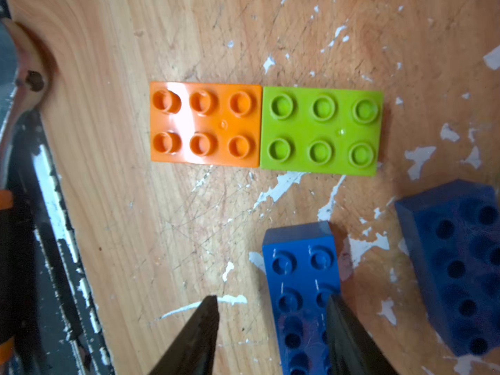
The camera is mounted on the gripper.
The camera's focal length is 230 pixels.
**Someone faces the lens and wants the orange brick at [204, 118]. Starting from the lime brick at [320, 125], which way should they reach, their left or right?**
Right

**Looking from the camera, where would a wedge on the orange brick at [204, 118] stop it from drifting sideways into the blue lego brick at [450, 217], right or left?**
Right

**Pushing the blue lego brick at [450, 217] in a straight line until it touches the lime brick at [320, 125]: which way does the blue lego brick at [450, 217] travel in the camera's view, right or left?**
Left

